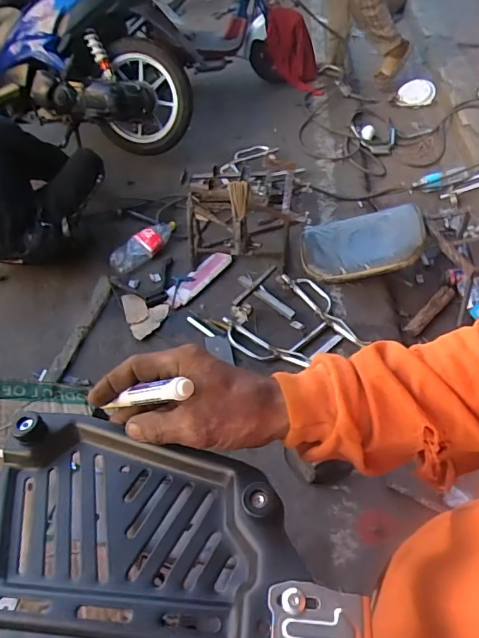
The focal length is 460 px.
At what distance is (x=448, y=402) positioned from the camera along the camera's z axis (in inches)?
12.71

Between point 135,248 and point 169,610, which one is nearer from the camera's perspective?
point 169,610

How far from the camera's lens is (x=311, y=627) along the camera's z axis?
0.246 m

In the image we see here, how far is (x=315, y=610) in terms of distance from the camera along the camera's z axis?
0.251m

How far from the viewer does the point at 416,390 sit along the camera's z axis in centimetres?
32.5

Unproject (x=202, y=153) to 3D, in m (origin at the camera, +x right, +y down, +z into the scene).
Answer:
(-0.190, -0.853, 2.347)

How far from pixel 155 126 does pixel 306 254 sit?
1.060 m

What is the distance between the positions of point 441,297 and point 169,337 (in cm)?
111.6

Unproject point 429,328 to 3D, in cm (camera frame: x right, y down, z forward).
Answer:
(73.5, 3.8, 176.7)

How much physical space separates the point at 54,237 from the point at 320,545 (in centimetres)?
139.9

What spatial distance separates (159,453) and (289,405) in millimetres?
105

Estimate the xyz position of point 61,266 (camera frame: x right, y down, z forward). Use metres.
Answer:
(-0.731, -0.214, 1.876)

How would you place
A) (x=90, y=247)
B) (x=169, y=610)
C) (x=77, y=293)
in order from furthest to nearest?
(x=90, y=247) > (x=77, y=293) > (x=169, y=610)

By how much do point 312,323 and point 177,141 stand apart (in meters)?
1.251

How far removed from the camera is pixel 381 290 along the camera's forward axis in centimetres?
187.7

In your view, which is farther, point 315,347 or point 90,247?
point 90,247

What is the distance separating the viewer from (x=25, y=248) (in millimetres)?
1662

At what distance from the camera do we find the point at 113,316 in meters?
1.721

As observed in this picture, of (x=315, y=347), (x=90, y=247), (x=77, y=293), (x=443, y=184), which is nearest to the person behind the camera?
(x=315, y=347)

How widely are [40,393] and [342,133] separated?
2604mm

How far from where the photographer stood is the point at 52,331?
5.477 ft

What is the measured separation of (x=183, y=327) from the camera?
5.576ft

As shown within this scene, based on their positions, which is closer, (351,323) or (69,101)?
(351,323)
